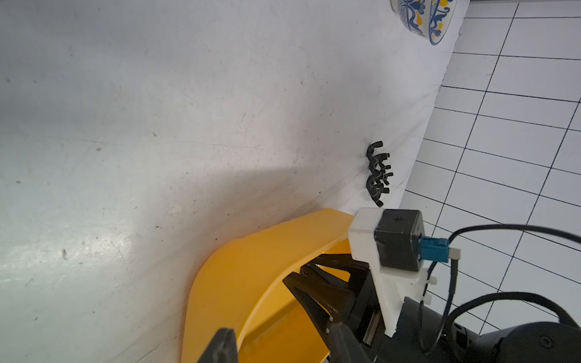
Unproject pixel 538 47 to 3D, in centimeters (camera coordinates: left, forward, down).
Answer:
(-52.1, 61.1, -26.6)

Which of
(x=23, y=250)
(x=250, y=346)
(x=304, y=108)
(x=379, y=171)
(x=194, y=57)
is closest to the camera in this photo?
(x=23, y=250)

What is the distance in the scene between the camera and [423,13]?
288mm

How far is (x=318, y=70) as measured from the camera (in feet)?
0.834

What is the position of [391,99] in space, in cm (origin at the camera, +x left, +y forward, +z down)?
(-15.9, 44.6, -12.3)

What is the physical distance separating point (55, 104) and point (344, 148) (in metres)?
0.306

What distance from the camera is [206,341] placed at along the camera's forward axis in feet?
0.557

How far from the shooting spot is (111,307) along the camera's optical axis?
15.4 cm

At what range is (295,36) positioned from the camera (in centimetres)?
21.3

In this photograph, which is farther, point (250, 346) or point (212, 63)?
point (250, 346)

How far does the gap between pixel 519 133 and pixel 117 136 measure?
77.8cm

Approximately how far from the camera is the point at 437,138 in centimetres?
71.4

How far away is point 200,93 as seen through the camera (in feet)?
0.521

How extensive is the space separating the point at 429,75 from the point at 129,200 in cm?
62.6

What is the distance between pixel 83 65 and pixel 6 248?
0.261 feet

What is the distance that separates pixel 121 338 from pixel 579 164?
2.659 feet

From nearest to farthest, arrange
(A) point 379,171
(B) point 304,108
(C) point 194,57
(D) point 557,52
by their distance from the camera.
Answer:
(C) point 194,57, (B) point 304,108, (A) point 379,171, (D) point 557,52

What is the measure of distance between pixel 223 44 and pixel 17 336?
17.7 cm

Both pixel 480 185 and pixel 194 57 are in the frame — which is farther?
pixel 480 185

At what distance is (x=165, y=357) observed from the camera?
20.5 cm

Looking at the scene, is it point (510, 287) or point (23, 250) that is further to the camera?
point (510, 287)

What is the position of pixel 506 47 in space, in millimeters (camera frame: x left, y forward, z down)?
(-478, 639, -281)

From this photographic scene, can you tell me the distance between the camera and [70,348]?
0.141 metres
